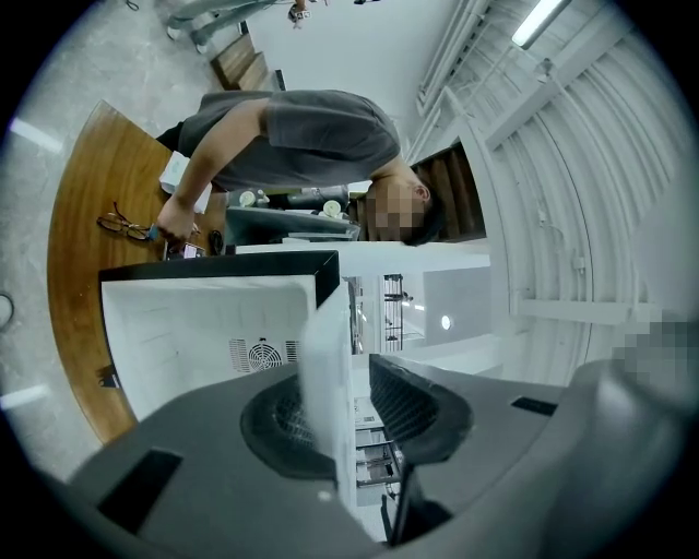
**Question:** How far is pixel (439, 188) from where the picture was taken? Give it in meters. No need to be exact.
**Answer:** 1.92

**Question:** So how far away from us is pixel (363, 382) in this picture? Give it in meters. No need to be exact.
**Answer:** 0.96

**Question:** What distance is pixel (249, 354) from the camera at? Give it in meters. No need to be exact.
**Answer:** 0.34

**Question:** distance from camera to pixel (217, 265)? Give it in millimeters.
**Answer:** 135

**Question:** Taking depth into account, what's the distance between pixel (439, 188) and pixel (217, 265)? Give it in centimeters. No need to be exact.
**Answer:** 251

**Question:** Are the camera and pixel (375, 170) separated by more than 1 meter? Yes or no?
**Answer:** No.

